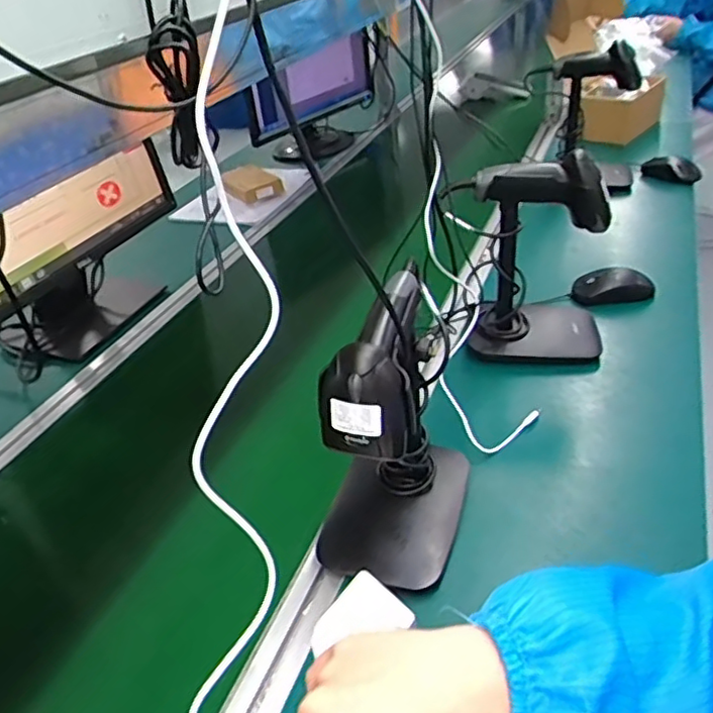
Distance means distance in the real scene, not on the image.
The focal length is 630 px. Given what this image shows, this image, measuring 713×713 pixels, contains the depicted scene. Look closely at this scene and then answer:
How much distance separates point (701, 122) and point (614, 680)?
1.897m

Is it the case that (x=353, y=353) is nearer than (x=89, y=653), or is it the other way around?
(x=353, y=353)

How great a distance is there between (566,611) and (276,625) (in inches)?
11.89

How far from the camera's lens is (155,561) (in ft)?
3.142

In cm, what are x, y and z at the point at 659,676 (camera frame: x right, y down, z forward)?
(16.6, 17.5, 34.7)

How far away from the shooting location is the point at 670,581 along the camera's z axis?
43.2 cm

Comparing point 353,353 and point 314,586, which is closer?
point 353,353

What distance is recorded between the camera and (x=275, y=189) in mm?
1380

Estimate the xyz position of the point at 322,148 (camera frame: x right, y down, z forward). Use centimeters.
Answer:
(-9.1, -56.1, 171.1)

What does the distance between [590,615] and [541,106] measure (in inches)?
58.28

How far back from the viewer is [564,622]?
0.329 meters

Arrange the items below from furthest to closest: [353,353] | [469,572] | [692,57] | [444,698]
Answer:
1. [692,57]
2. [469,572]
3. [353,353]
4. [444,698]

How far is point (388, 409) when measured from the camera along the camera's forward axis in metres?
0.468

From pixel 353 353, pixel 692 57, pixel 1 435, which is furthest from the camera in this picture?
pixel 692 57

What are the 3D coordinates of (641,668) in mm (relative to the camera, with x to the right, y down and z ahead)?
(158, 172, 350)

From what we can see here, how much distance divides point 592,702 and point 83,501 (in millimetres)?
825

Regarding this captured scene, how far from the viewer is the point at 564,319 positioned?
0.854m

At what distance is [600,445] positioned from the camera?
676mm

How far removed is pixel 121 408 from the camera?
907 millimetres

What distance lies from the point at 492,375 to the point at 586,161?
26.6cm

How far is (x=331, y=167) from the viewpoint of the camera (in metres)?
1.600

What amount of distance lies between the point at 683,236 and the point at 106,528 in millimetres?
1016

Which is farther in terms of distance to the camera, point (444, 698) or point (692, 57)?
point (692, 57)
